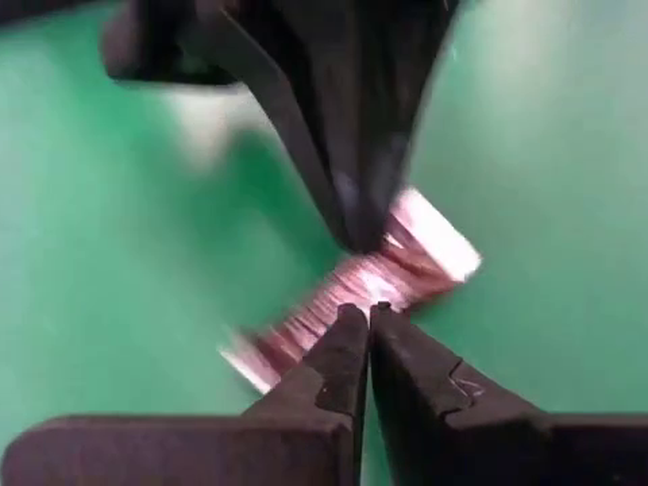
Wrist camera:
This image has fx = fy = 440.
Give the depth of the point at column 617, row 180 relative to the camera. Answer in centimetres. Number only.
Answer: 15.2
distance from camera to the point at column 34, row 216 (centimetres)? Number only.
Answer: 16.5
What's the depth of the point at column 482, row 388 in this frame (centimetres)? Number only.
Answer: 6.5
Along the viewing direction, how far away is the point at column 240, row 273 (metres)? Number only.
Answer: 0.141
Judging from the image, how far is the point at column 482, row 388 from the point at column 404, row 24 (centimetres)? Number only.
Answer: 9.0
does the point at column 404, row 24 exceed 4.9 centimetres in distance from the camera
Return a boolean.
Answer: true
